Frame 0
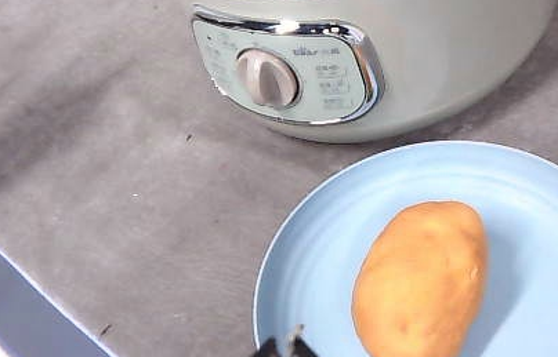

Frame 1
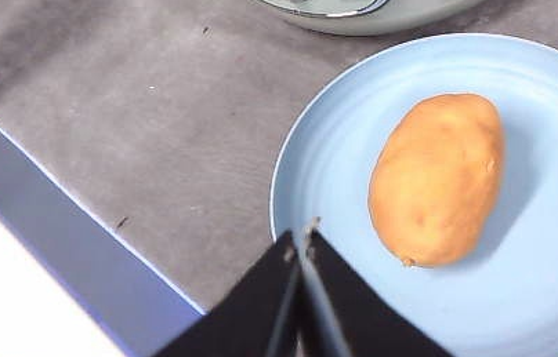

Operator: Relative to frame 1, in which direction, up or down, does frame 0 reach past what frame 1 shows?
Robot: Up.
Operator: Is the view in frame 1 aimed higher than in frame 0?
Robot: No.
